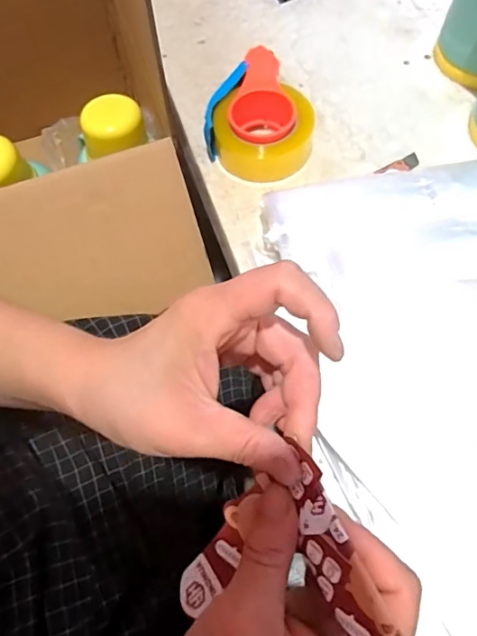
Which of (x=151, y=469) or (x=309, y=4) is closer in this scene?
(x=151, y=469)

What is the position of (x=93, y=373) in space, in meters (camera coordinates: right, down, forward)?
(-0.076, 0.027, 0.260)

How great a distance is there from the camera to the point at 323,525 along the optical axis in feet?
0.76

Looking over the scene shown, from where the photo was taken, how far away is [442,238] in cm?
47.7

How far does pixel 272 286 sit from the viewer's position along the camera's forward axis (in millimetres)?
219

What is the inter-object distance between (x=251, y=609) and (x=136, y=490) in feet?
1.10

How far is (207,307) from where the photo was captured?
0.748 ft

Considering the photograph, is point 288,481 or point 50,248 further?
point 50,248

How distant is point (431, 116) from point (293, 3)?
0.29m

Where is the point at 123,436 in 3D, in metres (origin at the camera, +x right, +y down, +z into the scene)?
(-0.057, 0.056, 0.249)

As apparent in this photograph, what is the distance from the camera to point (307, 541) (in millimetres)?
237

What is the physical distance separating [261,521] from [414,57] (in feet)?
2.20

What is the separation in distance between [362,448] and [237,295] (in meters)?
0.27

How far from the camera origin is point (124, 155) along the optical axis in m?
0.56

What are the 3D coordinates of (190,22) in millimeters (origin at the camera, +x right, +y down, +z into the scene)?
(-74, -451, 718)

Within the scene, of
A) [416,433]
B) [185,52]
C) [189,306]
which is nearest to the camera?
[189,306]

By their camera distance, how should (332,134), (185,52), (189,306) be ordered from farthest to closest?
(185,52)
(332,134)
(189,306)

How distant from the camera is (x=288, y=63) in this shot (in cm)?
67.0

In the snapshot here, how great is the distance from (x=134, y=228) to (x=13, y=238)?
0.14m

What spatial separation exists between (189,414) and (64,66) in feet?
2.83

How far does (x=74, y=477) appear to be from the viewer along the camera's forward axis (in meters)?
0.48

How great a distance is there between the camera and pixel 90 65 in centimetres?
87.4

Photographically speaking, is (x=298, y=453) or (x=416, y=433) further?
(x=416, y=433)
